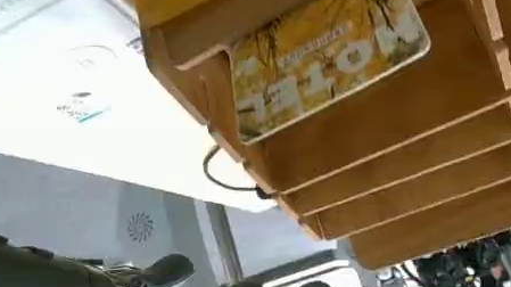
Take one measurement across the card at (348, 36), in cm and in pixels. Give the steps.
Actual span ≈ 5.5 cm
Endpoints: (233, 98), (412, 2)
Apparent span = sqrt((412 - 233)^2 + (98 - 2)^2) = 203 px
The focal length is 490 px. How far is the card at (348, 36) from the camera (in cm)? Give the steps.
Depth = focal length * actual span / apparent span = 490 * 5.5 / 203 = 13.3 cm
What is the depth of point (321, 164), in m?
0.209
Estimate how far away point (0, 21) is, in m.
0.178
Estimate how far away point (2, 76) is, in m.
0.207
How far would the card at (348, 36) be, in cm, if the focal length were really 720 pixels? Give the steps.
Depth = focal length * actual span / apparent span = 720 * 5.5 / 203 = 19.5 cm
